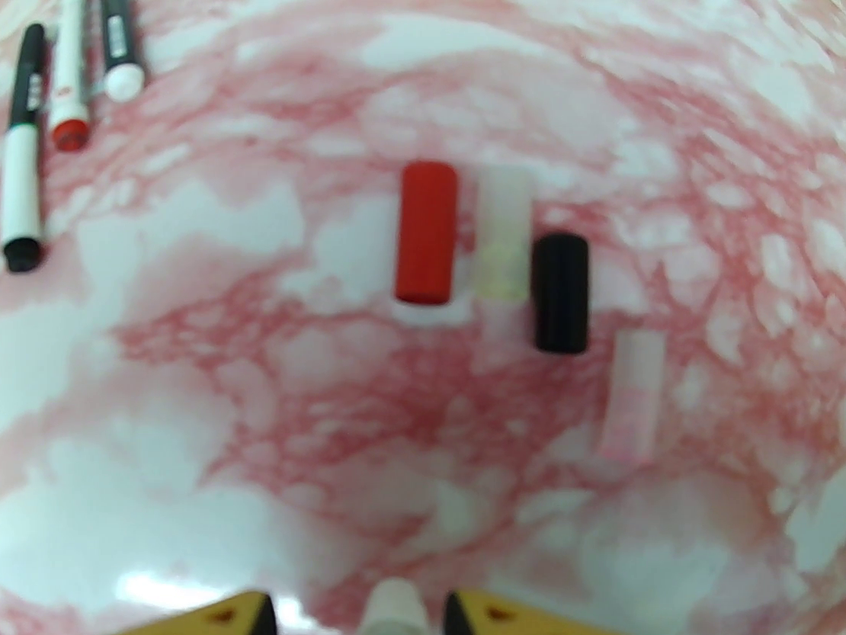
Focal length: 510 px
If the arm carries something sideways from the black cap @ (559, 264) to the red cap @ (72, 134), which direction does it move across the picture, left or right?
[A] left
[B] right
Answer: A
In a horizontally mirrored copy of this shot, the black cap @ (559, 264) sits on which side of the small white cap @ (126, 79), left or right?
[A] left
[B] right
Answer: A
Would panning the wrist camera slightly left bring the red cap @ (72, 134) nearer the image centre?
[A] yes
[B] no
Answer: A
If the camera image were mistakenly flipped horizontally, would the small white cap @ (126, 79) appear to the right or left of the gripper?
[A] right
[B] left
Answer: A
